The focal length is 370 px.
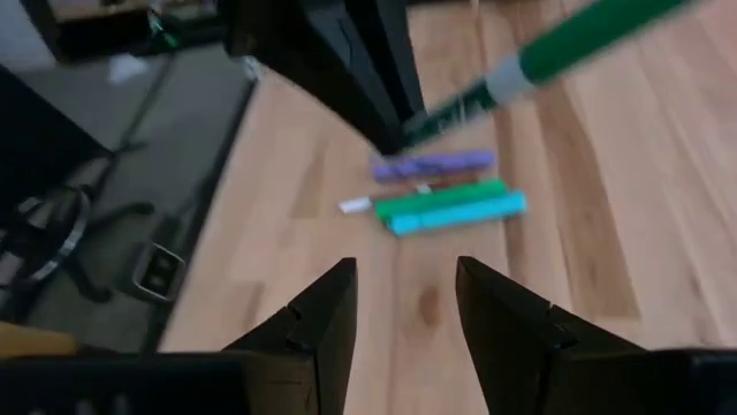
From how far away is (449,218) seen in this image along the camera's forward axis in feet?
1.097

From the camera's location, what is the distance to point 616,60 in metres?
0.400

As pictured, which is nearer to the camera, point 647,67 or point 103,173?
point 647,67

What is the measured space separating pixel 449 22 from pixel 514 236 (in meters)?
0.334

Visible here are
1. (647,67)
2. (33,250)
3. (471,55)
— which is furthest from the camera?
(33,250)

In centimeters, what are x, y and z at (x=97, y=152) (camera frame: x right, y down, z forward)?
(-155.6, -30.9, 207.3)

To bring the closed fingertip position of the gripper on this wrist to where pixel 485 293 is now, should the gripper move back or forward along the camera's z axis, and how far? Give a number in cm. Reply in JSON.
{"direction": "back", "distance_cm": 2.7}

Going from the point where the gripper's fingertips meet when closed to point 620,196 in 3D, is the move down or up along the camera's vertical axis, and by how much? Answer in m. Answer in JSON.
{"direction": "up", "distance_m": 0.028}

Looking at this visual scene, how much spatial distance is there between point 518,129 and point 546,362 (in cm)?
36.0

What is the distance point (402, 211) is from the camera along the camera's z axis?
346 millimetres

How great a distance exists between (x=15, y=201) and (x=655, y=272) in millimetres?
2320

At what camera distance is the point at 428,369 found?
0.284 metres

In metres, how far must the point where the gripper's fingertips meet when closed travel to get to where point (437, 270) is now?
0.223

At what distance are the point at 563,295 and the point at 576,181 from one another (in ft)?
0.360

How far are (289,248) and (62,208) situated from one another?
1859 millimetres

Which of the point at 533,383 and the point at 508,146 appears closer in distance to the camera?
the point at 533,383

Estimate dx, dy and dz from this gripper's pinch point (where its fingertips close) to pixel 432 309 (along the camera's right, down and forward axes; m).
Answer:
(0.037, 0.065, 0.198)

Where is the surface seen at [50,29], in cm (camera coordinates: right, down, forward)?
(-10.1, -5.5, 11.5)

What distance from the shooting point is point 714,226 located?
287mm

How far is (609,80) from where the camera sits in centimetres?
38.8

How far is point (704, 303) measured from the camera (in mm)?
262

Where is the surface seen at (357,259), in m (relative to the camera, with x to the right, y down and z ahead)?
(-0.016, 0.048, 0.349)

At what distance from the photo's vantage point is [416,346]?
295mm

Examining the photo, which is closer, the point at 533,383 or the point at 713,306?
the point at 533,383

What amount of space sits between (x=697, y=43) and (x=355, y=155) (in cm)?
37.6

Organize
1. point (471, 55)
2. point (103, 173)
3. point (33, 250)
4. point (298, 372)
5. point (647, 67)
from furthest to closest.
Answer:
point (103, 173) → point (33, 250) → point (471, 55) → point (647, 67) → point (298, 372)

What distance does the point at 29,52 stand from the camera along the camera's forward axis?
268.8cm
